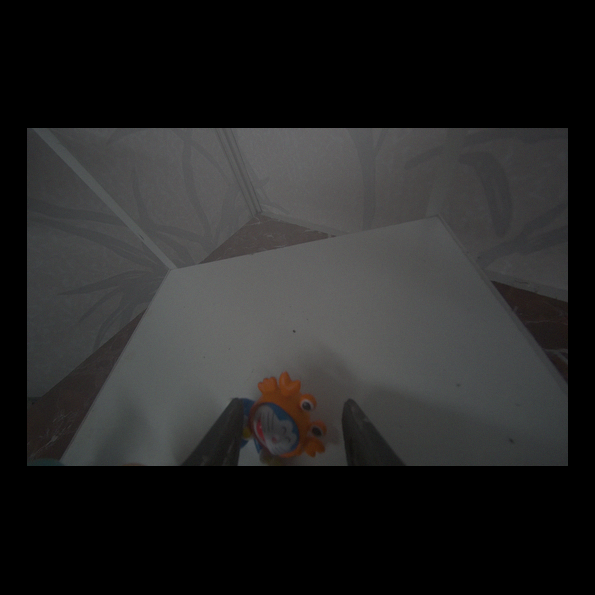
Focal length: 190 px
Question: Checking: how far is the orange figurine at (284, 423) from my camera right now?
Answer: 8.3 centimetres.

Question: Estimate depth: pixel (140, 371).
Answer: 15.8 centimetres.

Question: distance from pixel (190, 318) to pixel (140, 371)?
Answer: 5.4 centimetres.

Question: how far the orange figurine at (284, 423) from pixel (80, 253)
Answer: 57.9 centimetres.

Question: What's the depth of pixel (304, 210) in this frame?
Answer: 52.3 centimetres.

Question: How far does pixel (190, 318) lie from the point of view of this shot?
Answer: 17.8 centimetres.

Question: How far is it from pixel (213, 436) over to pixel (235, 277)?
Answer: 14.5 centimetres.

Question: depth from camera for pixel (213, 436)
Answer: 6.9 centimetres.

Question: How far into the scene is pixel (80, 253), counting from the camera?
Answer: 41.3 centimetres.

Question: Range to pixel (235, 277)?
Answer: 19.5 centimetres.

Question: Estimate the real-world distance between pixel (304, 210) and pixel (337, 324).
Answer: 45.9 centimetres.

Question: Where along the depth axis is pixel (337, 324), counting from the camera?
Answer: 13.4 centimetres.

